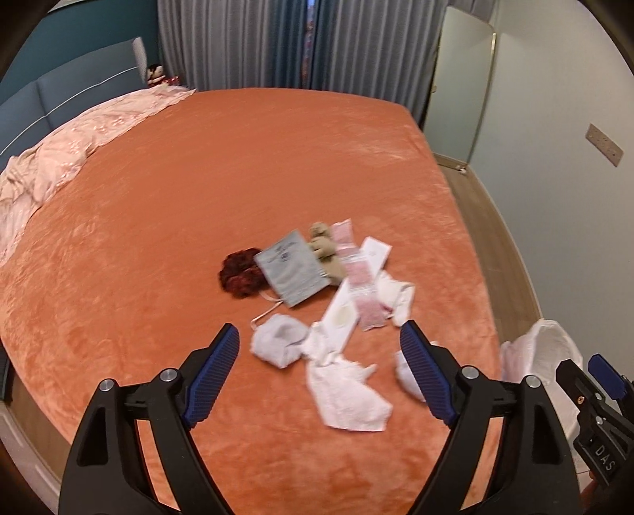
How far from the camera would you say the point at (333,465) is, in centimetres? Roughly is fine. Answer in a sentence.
From the lens, the point at (333,465) is about 20 cm away.
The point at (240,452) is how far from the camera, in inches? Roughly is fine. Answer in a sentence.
The camera sees the point at (240,452) at a depth of 8 in.
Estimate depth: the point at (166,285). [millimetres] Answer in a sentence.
The depth of the point at (166,285) is 342 mm.
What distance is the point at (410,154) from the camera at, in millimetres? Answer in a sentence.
The depth of the point at (410,154) is 704 mm.
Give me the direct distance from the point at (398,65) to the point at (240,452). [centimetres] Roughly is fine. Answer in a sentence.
The point at (398,65) and the point at (240,452) sit about 213 cm from each other.
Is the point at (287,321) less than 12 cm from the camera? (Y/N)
N
